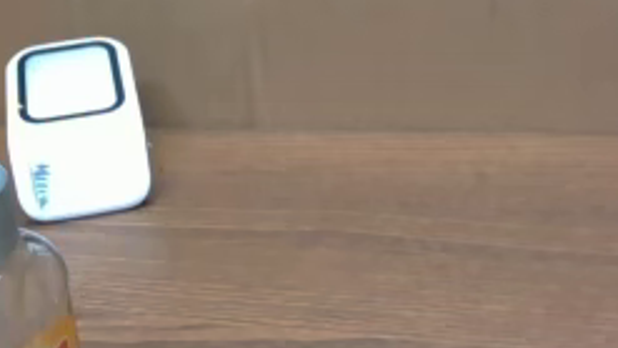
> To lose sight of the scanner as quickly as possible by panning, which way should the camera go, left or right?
right
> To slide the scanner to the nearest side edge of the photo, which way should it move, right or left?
left
